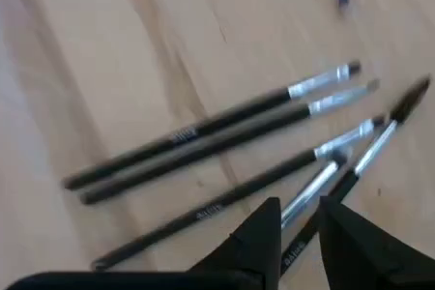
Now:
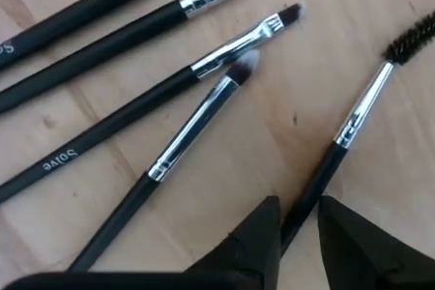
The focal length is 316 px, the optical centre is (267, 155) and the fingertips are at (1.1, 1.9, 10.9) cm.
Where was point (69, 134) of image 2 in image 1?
[213, 193]
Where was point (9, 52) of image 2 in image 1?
[192, 134]
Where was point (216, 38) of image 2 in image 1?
[329, 131]
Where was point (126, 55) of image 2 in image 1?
[262, 138]
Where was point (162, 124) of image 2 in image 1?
[285, 190]
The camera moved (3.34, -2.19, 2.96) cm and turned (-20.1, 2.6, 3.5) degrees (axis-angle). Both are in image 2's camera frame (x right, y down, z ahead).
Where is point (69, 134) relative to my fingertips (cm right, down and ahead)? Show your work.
In image 1: (213, 193)
Lens distortion: small
With the camera's turn undone = (213, 193) rotated by (20.1, -2.6, -3.5) degrees = (196, 84)
Disparity in x = 196 - 69 = 127 px
Pixels from centre = 196 - 267 = -71 px
Depth = (focal length * move right - pixels from centre * move ahead) / disparity = (316 * 3.34 - (-71) * 2.96) / 127 = (1055.44 - (-210.16)) / 127 = 1265.6 / 127 = 10.0 cm
Right of the camera = (x - centre x) * depth / focal length = (69 - 267) * 10.0 / 316 = -6.3 cm
Down from the camera = (y - centre y) * depth / focal length = (134 - 155) * 10.0 / 316 = -0.7 cm
Offset = (right, down, depth) - fingertips = (-6.3, -0.7, 10.0) - (1.1, 1.9, 10.9) = (-7.4, -2.6, -0.9) cm
Would the fingertips close on that exact spot? no
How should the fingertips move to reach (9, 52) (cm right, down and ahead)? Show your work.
In image 1: (192, 134)
Lens distortion: small
With the camera's turn undone = (192, 134) rotated by (20.1, -2.6, -3.5) degrees = (164, 20)
Disparity in x = 164 - 9 = 155 px
Pixels from centre = 164 - 267 = -103 px
Depth = (focal length * move right - pixels from centre * move ahead) / disparity = (316 * 3.34 - (-103) * 2.96) / 155 = (1055.44 - (-304.88)) / 155 = 1360.32 / 155 = 8.8 cm
Right of the camera = (x - centre x) * depth / focal length = (9 - 267) * 8.8 / 316 = -7.2 cm
Down from the camera = (y - centre y) * depth / focal length = (52 - 155) * 8.8 / 316 = -2.9 cm
Offset = (right, down, depth) - fingertips = (-7.2, -2.9, 8.8) - (1.1, 1.9, 10.9) = (-8.3, -4.8, -2.1) cm
Would the fingertips close on that exact spot? no
